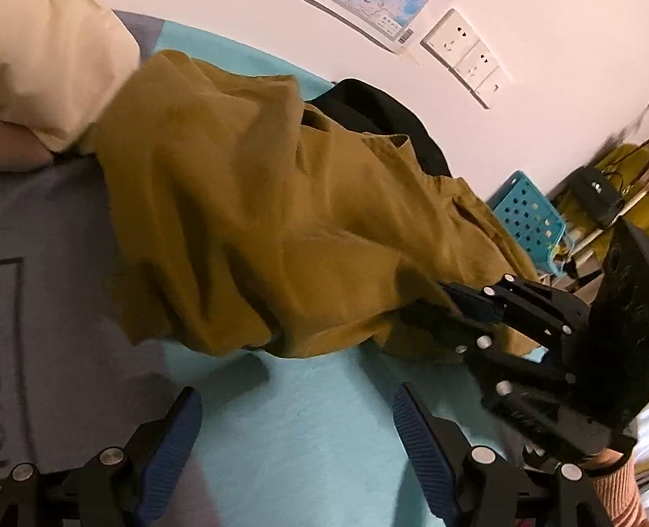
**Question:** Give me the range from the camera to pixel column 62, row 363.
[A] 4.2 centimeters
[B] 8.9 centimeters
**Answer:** [B] 8.9 centimeters

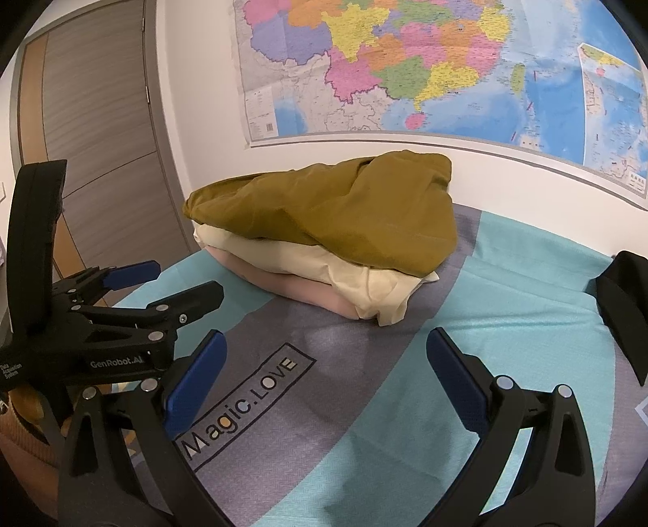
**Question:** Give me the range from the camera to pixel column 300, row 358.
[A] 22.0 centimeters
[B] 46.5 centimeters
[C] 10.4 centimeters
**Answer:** [A] 22.0 centimeters

